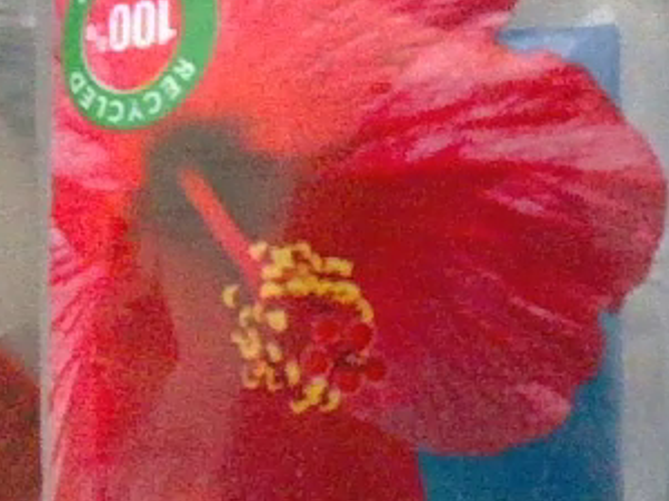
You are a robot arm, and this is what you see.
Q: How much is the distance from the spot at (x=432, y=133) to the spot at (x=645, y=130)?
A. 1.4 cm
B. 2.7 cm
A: A
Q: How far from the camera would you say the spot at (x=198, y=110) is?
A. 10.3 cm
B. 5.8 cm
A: B
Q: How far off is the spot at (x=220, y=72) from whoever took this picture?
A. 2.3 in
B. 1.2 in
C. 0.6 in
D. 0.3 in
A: A
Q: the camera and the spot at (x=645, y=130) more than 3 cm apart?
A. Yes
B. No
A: A
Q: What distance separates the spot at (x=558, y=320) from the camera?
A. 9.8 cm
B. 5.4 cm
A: B
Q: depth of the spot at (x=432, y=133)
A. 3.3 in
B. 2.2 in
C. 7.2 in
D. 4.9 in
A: B
